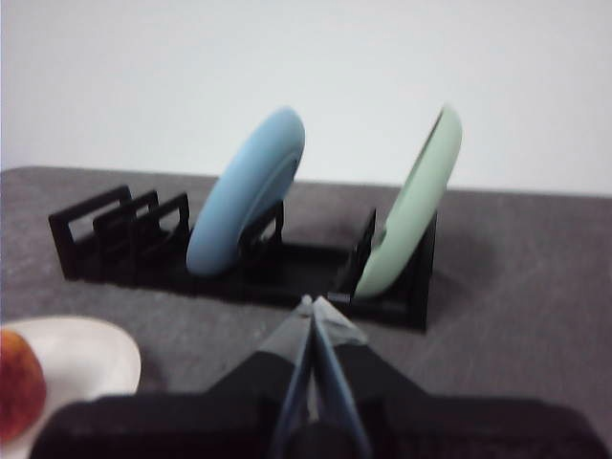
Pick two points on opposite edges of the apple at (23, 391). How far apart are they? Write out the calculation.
Actual span ~ 6.2 cm
Edge pixels: (23, 337), (23, 432)
Span in pixels = 432 - 337 = 95 px
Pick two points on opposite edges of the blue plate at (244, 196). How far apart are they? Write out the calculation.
Actual span ~ 17.7 cm
Edge pixels: (191, 272), (300, 119)
Span in pixels = sqrt((300 - 191)**2 + (272 - 119)**2) = 188 px
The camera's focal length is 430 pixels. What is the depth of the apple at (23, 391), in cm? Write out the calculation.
Depth = focal length * actual span / span in pixels = 430 * 6.2 / 95 = 28.1 cm
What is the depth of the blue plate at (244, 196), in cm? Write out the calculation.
Depth = focal length * actual span / span in pixels = 430 * 17.7 / 188 = 40.5 cm
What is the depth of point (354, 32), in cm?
69.4
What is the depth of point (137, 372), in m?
0.323
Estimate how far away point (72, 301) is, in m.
0.450
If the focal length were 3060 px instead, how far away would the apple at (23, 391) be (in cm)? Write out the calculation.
Depth = focal length * actual span / span in pixels = 3060 * 6.2 / 95 = 199.7 cm
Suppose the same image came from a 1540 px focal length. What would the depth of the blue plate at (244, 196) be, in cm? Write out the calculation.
Depth = focal length * actual span / span in pixels = 1540 * 17.7 / 188 = 145.0 cm
